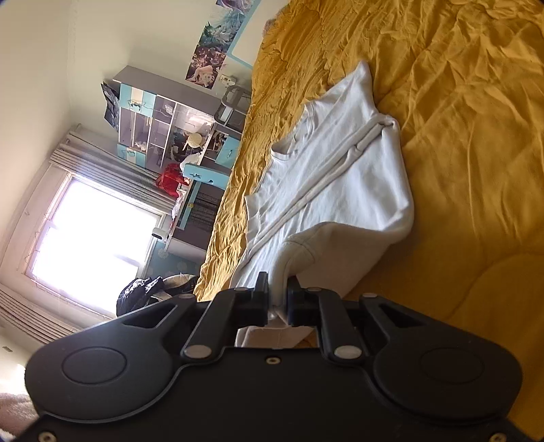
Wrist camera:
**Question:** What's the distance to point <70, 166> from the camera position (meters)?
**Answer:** 2.255 meters

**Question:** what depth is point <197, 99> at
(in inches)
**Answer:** 81.2 inches

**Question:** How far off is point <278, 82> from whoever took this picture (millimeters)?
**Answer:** 1299 millimeters

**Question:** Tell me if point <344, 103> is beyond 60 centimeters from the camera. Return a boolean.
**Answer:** false

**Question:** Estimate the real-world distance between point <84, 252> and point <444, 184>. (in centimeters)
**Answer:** 298.4 centimeters

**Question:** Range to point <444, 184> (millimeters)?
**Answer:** 169 millimeters

